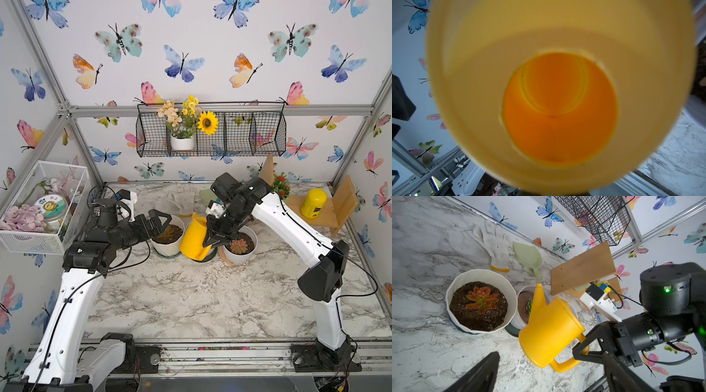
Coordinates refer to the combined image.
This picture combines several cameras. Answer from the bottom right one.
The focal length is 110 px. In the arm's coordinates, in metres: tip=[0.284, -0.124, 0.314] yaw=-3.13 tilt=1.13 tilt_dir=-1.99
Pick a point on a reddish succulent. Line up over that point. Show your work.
Reddish succulent: at (481, 299)
Spot straight below the gripper: (476, 359)
Error right in the image ~ -0.041 m (measured in the arm's xy plane; from this camera angle, the point appears right of the landing spot)
Error up in the image ~ 0.113 m
Image right, in the arm's axes = (cos(yaw), sin(yaw)) = (cos(-3.13), sin(-3.13)) = (-1.000, -0.012)
Image up, in the arm's axes = (-sin(yaw), cos(yaw)) = (0.012, -1.000)
Move = error right * image right + error up * image up = -0.041 * (-1.000, -0.012) + 0.113 * (0.012, -1.000) = (0.042, -0.113) m
Target = tip + move = (0.284, -0.124) + (0.042, -0.113) = (0.326, -0.237) m
Length of the move = sqrt(0.042**2 + (-0.113)**2) = 0.121 m
Already lined up (within 0.02 m)? 0.121 >= 0.02, so no
